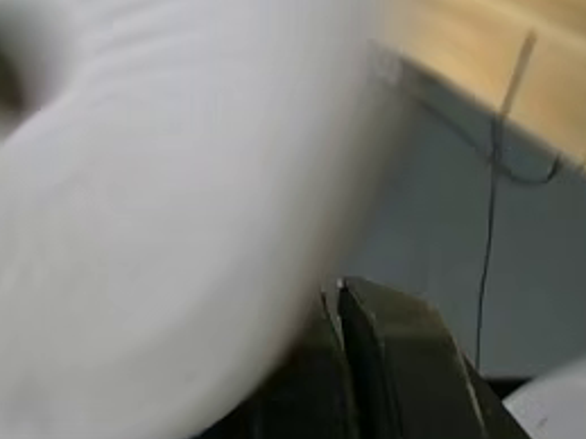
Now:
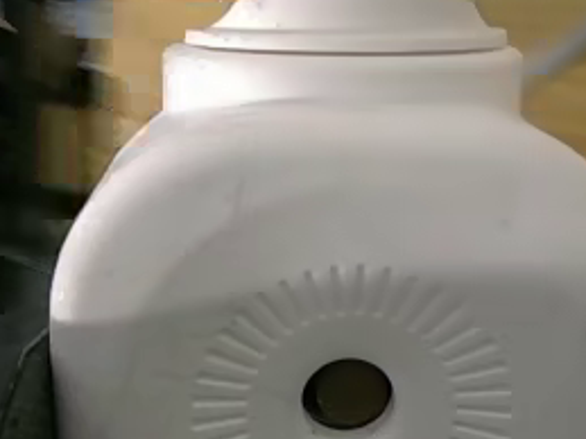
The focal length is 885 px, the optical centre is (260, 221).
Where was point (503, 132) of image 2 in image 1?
moved
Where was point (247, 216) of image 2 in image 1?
moved
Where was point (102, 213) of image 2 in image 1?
moved
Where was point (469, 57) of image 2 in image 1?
moved
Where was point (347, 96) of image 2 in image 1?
moved
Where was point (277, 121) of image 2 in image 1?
moved
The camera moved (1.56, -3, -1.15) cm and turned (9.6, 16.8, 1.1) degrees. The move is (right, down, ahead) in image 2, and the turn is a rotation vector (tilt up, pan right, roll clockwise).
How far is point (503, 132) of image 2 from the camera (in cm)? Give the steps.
In image 1: it moved, so can't triangulate
Depth ≈ 7.8 cm
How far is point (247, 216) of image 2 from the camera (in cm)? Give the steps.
In image 1: it moved, so can't triangulate
Depth ≈ 7.5 cm
